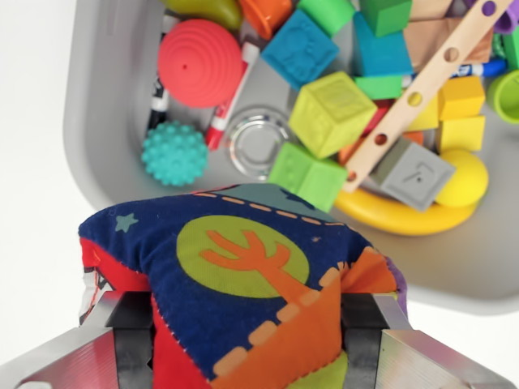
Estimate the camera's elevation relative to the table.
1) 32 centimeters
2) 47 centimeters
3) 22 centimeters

2)

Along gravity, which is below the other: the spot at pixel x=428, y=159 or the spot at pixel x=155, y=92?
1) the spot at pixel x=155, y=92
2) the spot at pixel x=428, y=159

1)

